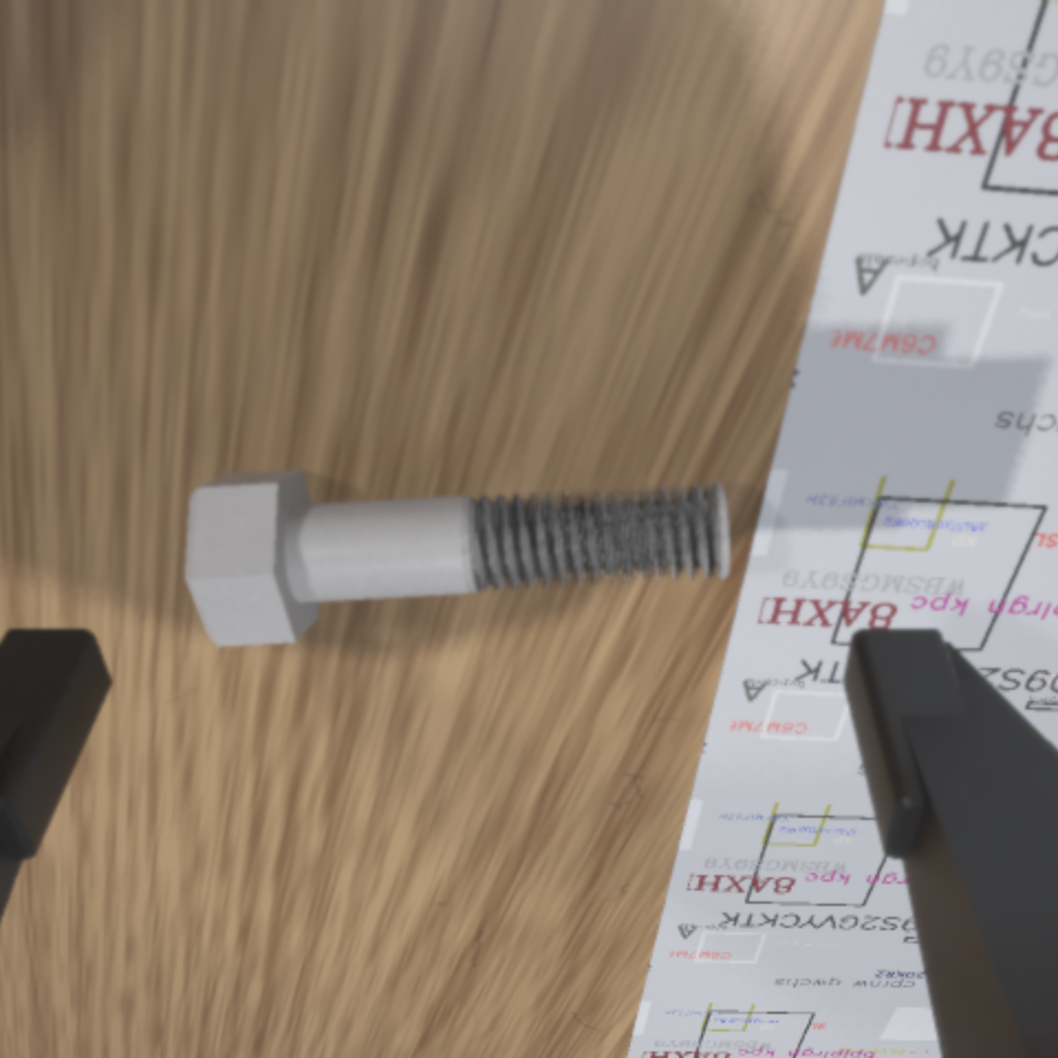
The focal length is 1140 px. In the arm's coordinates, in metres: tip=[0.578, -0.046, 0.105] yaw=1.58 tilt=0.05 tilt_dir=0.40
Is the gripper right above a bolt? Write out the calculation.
Bolt: at (419, 547)
Where the gripper would land: (482, 565)
Offset right in the picture ≈ -0.006 m
Offset up in the picture ≈ 0.003 m
Picture right, in the arm's axes = (cos(yaw), sin(yaw)) = (cos(1.58), sin(1.58)) = (-0.009, 1.000)
Picture up, in the arm's axes = (-sin(yaw), cos(yaw)) = (-1.000, -0.009)
Move = offset right × picture right + offset up × picture up = -0.006 × (-0.009, 1.000) + 0.003 × (-1.000, -0.009) = (-0.003, -0.006) m
Goal = tip + move = (0.578, -0.046) + (-0.003, -0.006) = (0.575, -0.052) m
Distance to move = √((-0.003)² + (-0.006)²) = 0.007 m
Lined up (within 0.02 m)? 0.007 < 0.02, so yes
